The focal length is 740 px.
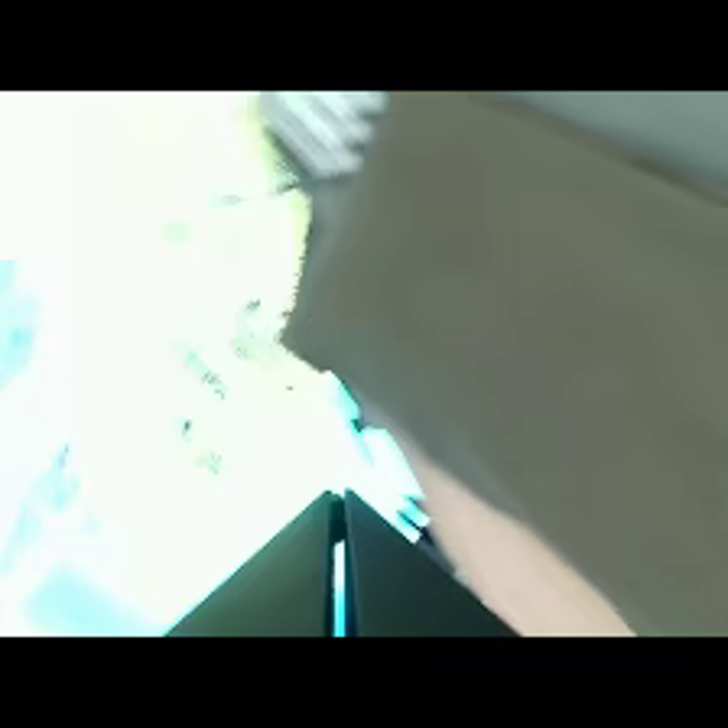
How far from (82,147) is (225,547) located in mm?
395

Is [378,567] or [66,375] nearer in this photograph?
[378,567]

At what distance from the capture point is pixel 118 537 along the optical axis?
2.173 ft

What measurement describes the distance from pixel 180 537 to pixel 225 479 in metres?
0.07

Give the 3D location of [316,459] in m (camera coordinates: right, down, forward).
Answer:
(0.001, 0.046, 0.620)

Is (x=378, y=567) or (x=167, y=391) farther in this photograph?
(x=167, y=391)

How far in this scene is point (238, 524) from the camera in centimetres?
63.5

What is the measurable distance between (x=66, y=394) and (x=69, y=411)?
0.02 metres

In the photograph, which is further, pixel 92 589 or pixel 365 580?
pixel 92 589

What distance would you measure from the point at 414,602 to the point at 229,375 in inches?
21.30

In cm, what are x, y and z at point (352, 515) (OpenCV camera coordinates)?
(0.7, 2.2, 14.7)

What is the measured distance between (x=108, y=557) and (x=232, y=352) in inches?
8.43

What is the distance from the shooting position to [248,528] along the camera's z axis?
2.075 ft

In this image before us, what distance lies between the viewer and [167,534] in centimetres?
65.0

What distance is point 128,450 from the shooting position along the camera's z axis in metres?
0.67

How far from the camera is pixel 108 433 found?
0.67m

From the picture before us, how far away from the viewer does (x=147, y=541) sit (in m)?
0.66

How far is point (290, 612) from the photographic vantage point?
0.11 metres

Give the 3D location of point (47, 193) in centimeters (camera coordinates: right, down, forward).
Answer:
(-25.5, -20.0, 70.7)

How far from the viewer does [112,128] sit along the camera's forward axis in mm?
692

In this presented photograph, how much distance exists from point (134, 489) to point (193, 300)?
0.17 m
